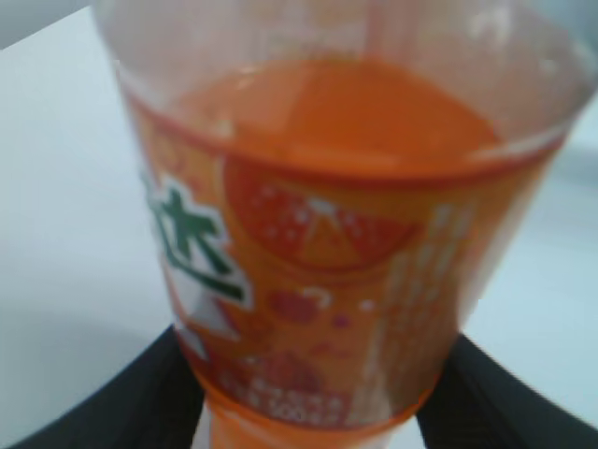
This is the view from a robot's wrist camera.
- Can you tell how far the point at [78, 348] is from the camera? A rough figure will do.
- About 20 cm
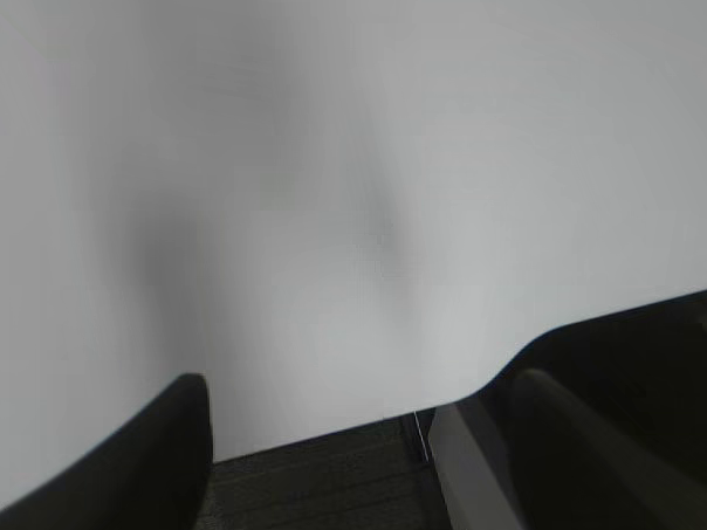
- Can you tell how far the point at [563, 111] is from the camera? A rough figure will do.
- About 26 cm
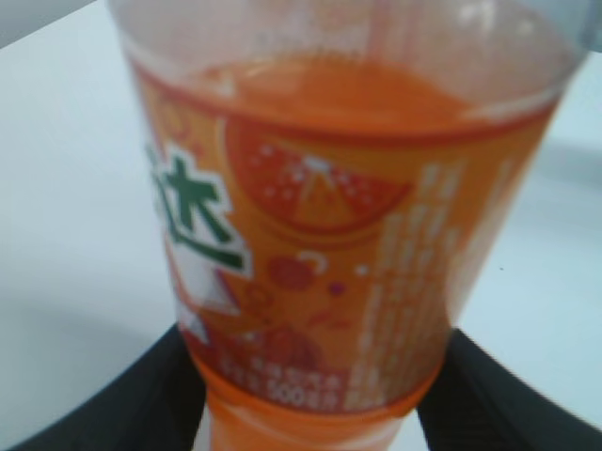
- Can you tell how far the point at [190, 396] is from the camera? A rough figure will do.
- About 10 cm
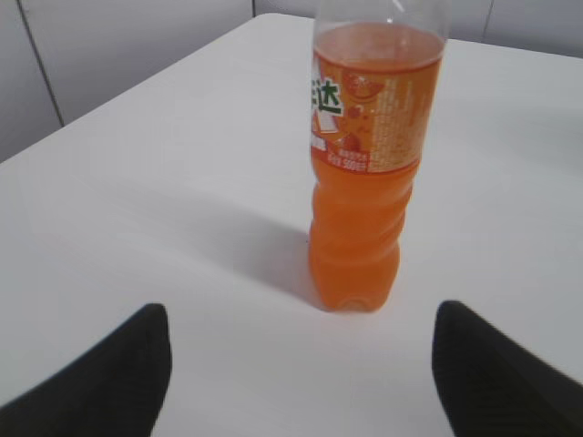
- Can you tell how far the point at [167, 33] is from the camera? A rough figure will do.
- About 73 cm
